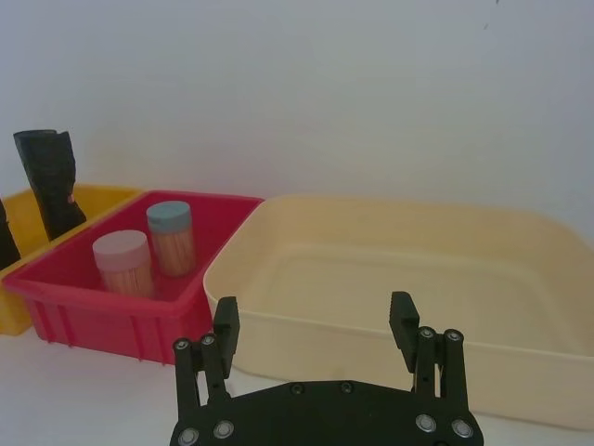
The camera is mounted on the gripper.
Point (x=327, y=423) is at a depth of 0.101 meters.
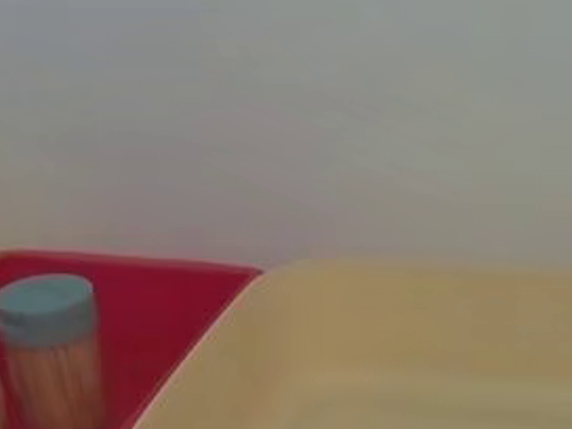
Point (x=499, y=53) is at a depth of 0.430 meters.
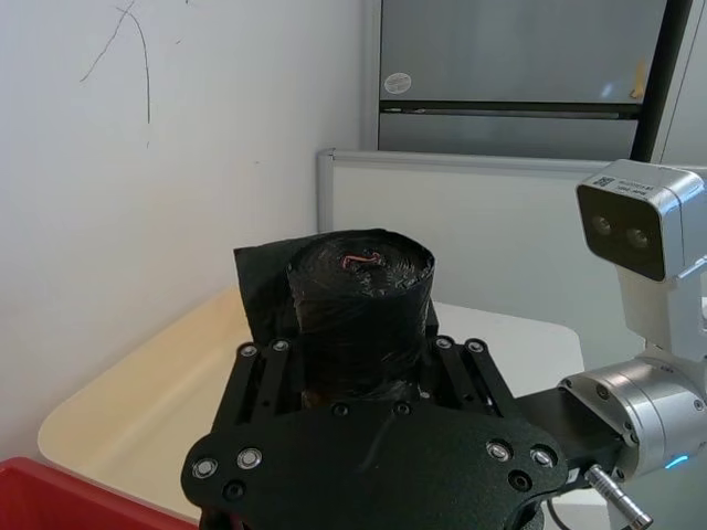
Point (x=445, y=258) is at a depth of 0.911 meters.
